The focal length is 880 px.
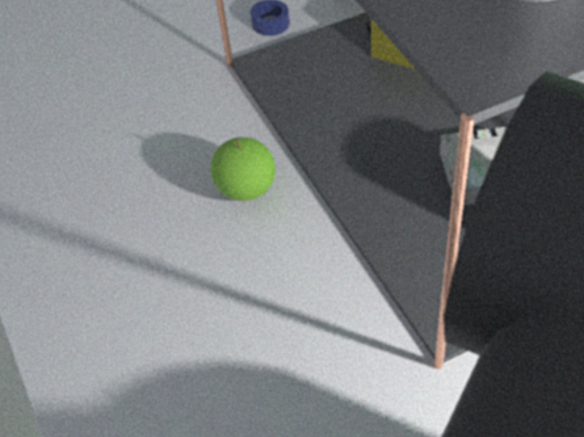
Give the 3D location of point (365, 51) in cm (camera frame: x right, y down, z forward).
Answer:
(8.9, -19.9, 106.6)

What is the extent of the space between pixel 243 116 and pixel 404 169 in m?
0.203

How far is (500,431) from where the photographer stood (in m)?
0.242

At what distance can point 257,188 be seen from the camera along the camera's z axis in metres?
0.904

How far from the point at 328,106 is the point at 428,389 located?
0.372 m

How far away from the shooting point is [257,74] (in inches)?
41.42

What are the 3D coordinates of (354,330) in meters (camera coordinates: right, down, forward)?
(0.059, 0.105, 0.823)

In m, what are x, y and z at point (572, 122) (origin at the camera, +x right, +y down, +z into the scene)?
(0.085, -0.029, 0.262)

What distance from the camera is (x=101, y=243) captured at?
914mm

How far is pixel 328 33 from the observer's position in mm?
1092

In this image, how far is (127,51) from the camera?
1106 millimetres

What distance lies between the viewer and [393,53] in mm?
1039

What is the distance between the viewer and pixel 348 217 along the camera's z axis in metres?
0.902

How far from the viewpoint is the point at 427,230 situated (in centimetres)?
88.3
